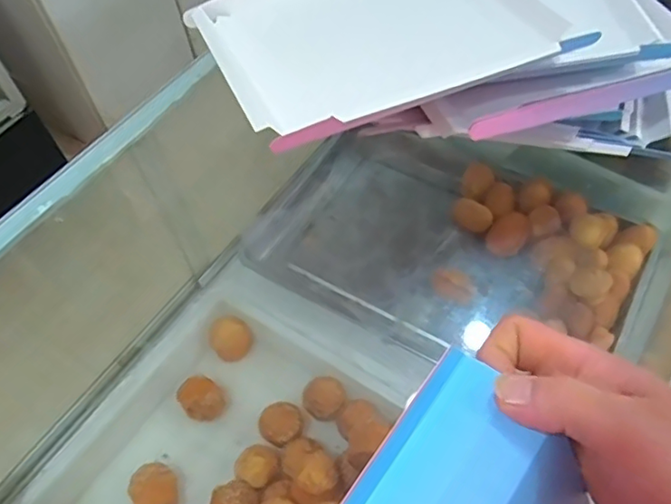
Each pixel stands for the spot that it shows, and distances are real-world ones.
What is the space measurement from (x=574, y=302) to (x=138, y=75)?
1623mm

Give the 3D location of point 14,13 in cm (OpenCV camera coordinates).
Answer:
(-92.5, -69.1, 175.6)

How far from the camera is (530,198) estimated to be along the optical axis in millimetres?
953

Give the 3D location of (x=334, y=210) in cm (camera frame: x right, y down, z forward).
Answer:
(-0.1, -7.3, 104.1)

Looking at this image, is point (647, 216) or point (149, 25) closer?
point (647, 216)

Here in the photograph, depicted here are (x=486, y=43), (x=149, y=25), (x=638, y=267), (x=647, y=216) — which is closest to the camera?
(x=486, y=43)

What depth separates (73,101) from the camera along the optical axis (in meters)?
1.98

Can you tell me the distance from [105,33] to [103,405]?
1353 millimetres

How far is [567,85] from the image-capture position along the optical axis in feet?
1.93

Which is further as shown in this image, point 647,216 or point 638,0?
point 647,216

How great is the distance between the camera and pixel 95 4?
1.77 metres

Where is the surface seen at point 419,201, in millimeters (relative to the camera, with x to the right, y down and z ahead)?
(151, -90, 1037)

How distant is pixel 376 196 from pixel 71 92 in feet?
4.42

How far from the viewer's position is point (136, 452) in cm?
81.4

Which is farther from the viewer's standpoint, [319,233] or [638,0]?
[319,233]

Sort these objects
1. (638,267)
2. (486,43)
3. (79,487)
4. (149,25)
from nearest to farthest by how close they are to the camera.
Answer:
(486,43), (79,487), (638,267), (149,25)

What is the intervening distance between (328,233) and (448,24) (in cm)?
45.5

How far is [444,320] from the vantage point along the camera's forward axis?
0.90 metres

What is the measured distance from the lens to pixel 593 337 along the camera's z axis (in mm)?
815

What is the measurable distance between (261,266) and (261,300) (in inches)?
2.11

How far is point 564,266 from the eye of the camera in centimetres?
89.4

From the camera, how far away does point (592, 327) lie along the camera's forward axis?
0.81m

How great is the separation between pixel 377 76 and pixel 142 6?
4.748ft
